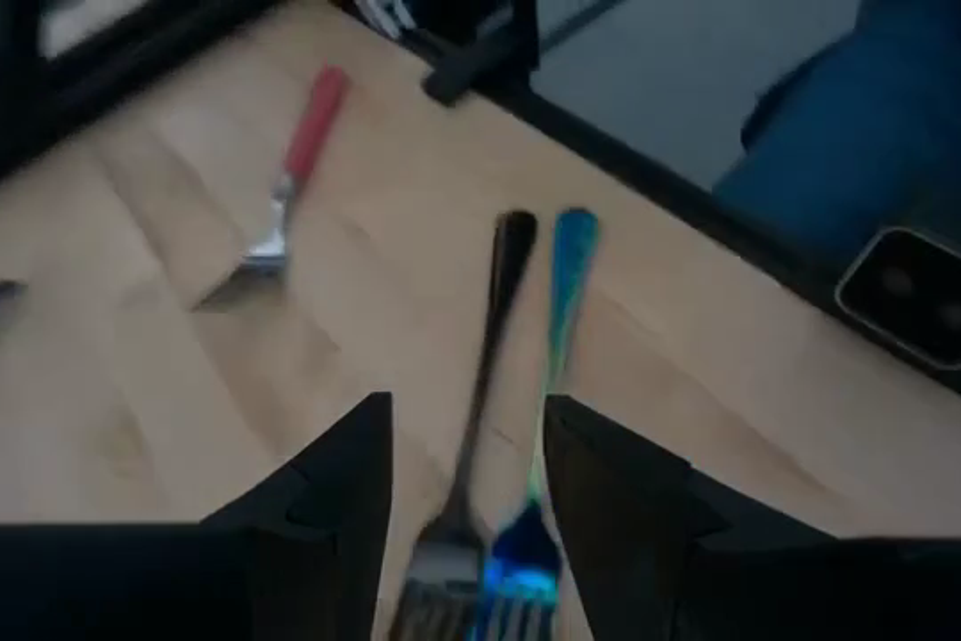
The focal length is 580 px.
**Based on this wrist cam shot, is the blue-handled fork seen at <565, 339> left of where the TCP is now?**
No

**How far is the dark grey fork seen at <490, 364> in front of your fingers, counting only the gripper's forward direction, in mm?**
120 millimetres

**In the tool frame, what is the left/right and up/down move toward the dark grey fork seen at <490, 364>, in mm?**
Right: 14 millimetres and down: 40 millimetres

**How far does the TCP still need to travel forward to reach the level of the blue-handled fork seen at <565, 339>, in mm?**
122 millimetres

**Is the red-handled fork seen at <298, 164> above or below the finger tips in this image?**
Above

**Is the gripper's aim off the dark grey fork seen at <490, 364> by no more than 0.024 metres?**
No

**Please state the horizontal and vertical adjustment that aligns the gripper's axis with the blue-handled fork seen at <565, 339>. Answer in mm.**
Right: 44 millimetres and down: 30 millimetres

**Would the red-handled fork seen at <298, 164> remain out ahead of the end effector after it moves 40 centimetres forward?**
No

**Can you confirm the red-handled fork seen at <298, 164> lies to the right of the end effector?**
No

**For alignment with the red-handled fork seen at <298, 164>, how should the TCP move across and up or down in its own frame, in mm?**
Left: 83 millimetres and up: 31 millimetres

